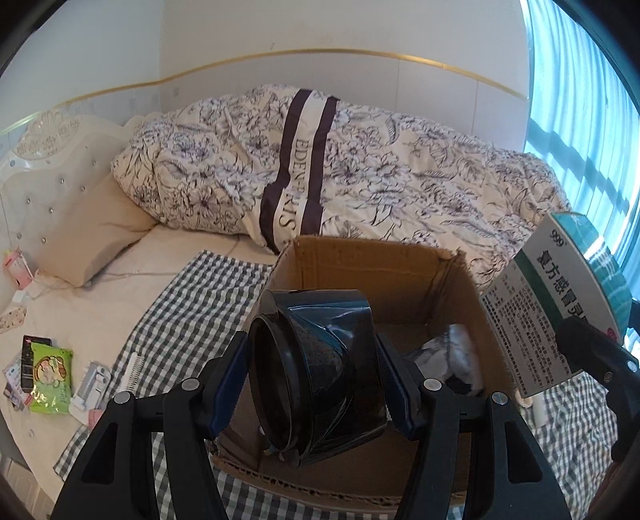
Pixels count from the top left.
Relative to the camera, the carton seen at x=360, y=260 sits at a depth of twelve inches.
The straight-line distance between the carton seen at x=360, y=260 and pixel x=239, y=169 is eighteen inches.
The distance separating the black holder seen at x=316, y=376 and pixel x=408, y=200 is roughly twenty-two inches.
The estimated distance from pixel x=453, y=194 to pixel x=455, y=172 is four inches.
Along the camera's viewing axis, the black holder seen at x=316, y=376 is three inches out.
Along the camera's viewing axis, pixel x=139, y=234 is twenty-three inches out.
